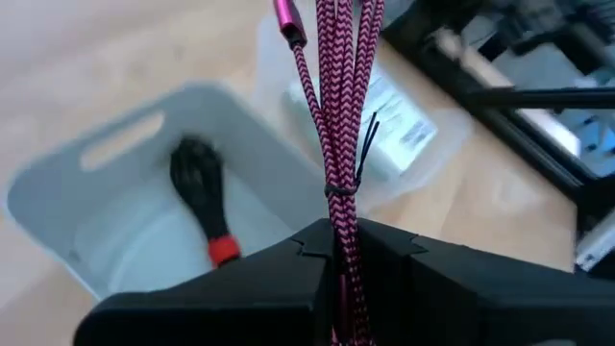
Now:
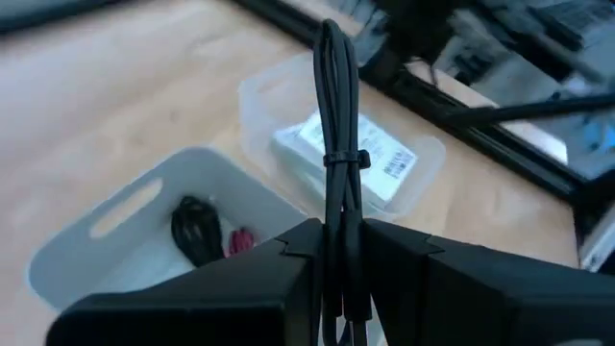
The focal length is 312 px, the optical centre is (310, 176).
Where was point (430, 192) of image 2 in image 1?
[441, 169]
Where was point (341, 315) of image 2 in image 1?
moved
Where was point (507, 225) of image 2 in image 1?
[511, 213]
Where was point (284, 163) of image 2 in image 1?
[297, 120]
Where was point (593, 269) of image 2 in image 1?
[585, 267]
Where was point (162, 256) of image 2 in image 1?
[159, 199]
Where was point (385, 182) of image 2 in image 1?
[402, 150]
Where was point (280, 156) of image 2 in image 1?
[293, 111]
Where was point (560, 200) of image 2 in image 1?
[564, 195]
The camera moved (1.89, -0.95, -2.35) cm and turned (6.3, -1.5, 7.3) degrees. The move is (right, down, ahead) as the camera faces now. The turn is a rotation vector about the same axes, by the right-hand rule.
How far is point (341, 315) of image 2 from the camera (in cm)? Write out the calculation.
Match in image 1: it moved, so can't triangulate
Estimated depth ≈ 9.1 cm
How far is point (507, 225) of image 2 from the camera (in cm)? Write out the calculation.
Match in image 1: (511, 213)
Lens distortion: small
With the camera's turn undone = (511, 213) rotated by (-6.3, 1.5, -7.3) degrees = (531, 222)
Parallax in x = 531 - 507 = 24 px
Pixels from centre = 531 - 310 = 221 px
Depth = (focal length × move right - pixels from centre × move ahead) / parallax = (312 × 1.89 - 221 × (-2.35)) / 24 = (589.68 - (-519.35)) / 24 = 1109.03 / 24 = 46.2 cm
